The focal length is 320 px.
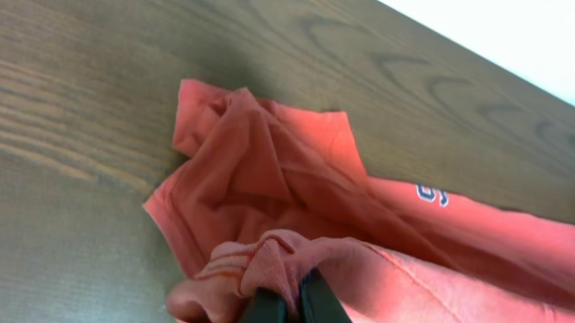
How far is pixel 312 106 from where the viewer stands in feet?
1.232

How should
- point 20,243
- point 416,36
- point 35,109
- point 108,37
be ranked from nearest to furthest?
point 20,243 → point 35,109 → point 108,37 → point 416,36

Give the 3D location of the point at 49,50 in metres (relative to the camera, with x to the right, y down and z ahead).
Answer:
(-0.210, -0.098, 0.285)

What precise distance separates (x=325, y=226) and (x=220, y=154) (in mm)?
128

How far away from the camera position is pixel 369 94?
1.351ft

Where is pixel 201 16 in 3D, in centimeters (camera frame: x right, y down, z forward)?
(-9.4, -15.8, 35.0)

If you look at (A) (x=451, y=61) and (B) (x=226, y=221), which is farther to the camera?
(A) (x=451, y=61)

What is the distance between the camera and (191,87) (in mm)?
319

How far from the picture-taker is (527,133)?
0.520 metres

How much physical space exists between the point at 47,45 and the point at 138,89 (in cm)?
8.1

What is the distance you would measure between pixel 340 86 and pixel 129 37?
9.29 inches

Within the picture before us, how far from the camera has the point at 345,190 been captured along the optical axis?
33.5 centimetres

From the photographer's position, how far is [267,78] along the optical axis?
36.1cm

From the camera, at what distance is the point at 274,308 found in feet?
0.213

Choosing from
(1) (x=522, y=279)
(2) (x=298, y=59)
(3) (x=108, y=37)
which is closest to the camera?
(3) (x=108, y=37)

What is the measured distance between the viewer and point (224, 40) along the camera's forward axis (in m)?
0.353

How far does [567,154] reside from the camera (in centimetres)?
54.9

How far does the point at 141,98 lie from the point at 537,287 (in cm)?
54.8

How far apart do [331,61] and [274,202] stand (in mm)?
200

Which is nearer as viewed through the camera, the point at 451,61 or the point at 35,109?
the point at 35,109

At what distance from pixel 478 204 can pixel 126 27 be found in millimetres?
475

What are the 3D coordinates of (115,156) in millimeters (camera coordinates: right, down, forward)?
(-151, -4, 283)

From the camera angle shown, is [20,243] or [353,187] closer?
[20,243]
